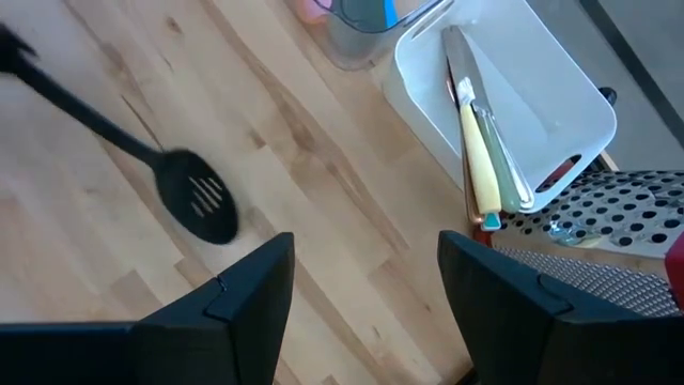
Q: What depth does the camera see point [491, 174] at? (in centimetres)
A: Roughly 30.0 centimeters.
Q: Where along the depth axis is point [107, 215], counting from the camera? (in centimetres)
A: Roughly 33.4 centimeters.
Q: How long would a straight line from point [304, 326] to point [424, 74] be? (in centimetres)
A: Roughly 29.5 centimeters.
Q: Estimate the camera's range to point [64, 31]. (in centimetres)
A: Roughly 34.0 centimeters.
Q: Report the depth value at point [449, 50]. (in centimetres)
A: Roughly 36.9 centimeters.
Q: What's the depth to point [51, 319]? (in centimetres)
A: Roughly 32.2 centimeters.
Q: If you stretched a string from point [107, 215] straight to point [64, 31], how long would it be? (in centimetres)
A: Roughly 18.7 centimeters.
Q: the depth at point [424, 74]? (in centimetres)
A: Roughly 37.8 centimeters.
